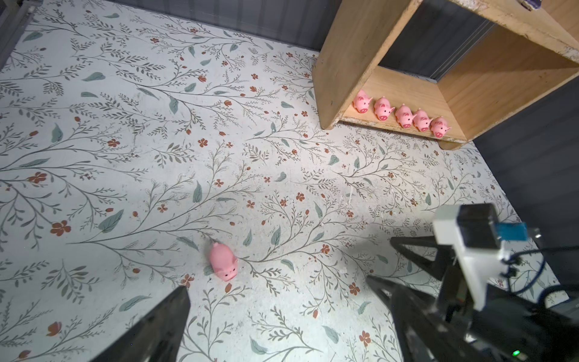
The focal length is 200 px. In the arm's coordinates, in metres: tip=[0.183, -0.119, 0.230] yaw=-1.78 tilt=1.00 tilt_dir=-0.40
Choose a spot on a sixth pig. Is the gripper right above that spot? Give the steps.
Sixth pig: pixel (223, 262)
Where the gripper would land: (240, 301)
Error right in the picture ≈ -0.028 m
Error up in the picture ≈ 0.042 m
Picture right, in the arm's axes = (cos(yaw), sin(yaw)) = (cos(-1.78), sin(-1.78)) = (-0.208, -0.978)
Picture up, in the arm's axes = (-sin(yaw), cos(yaw)) = (0.978, -0.208)
Move = error right · picture right + error up · picture up = -0.028 · (-0.208, -0.978) + 0.042 · (0.978, -0.208) = (0.047, 0.019) m
Goal = tip + move = (0.183, -0.119) + (0.047, 0.019) = (0.230, -0.100) m
Distance to move = √(0.047² + 0.019²) = 0.051 m
Lined up (within 0.02 m)? 0.051 ≥ 0.02, so no
